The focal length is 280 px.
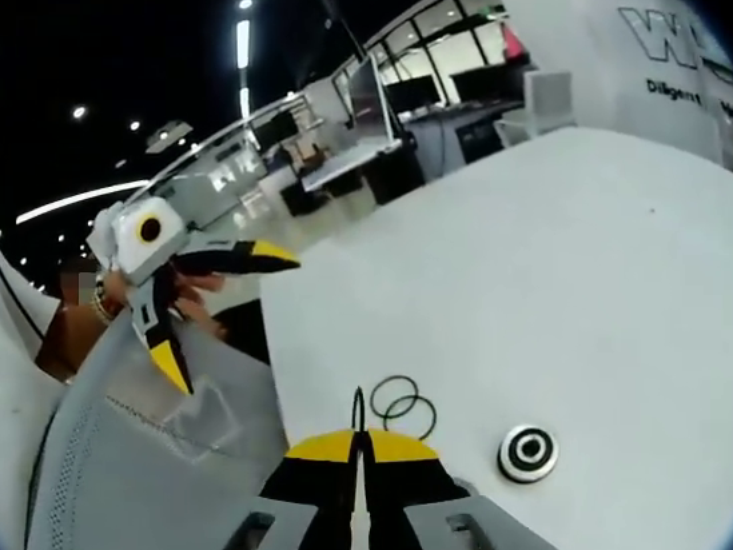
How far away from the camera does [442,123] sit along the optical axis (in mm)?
1860

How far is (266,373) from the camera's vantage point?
0.33m

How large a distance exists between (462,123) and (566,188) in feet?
5.89

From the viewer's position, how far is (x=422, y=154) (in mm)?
2049

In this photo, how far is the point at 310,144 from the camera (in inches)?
195.16

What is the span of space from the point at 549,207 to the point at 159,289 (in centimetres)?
53.1

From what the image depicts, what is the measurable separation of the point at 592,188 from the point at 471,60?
361.3 centimetres

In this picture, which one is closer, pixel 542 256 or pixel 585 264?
pixel 585 264

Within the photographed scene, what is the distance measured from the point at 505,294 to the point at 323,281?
0.917 ft

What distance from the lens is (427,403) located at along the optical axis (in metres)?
0.21

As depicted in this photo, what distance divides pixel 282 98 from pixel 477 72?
407.1 centimetres

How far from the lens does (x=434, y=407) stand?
8.08 inches

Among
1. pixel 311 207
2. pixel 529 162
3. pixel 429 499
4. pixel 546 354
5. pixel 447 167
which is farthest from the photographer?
pixel 311 207

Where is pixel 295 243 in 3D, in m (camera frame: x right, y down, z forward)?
(-0.783, -0.352, 3.053)

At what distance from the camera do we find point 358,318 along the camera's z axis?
0.34 meters

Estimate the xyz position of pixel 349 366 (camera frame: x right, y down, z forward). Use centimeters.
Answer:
(-1.8, 9.4, 28.0)

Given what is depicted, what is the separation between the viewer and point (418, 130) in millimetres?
1949

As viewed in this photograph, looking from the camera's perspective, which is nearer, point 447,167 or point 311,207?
point 447,167

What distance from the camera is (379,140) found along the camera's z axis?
686 millimetres

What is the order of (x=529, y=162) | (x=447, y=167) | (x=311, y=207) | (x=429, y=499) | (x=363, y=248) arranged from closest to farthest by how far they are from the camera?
(x=429, y=499) → (x=363, y=248) → (x=529, y=162) → (x=447, y=167) → (x=311, y=207)

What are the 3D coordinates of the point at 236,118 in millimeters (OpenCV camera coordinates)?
(-2668, -3331, 4797)

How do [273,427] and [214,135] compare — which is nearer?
[273,427]

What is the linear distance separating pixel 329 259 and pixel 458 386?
0.35 meters
